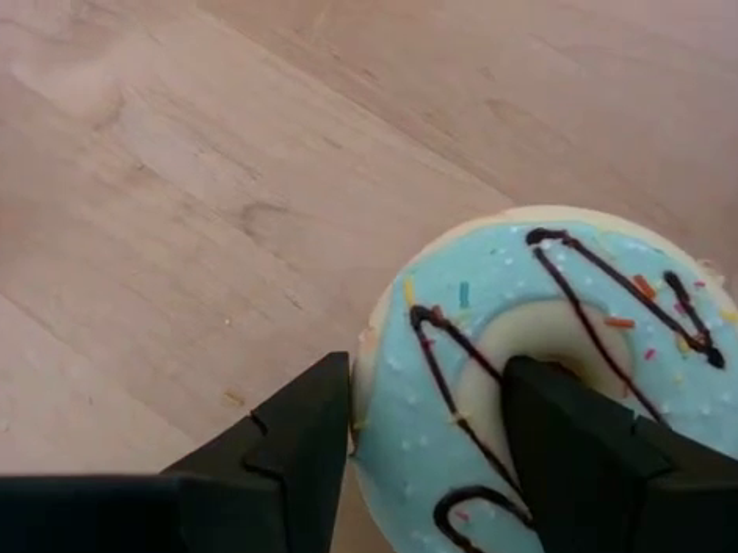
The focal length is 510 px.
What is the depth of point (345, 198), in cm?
13.9
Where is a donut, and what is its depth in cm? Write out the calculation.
Pixel: (550, 282)
Edges: (353, 454), (731, 300)
Span in the image = sqrt((731 - 353)**2 + (454 - 300)**2) = 408 px
Actual span ~ 7.8 cm
Depth = focal length * actual span / span in the image = 510 * 7.8 / 408 = 9.8 cm
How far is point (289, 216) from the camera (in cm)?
13.8
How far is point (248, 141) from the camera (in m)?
0.144
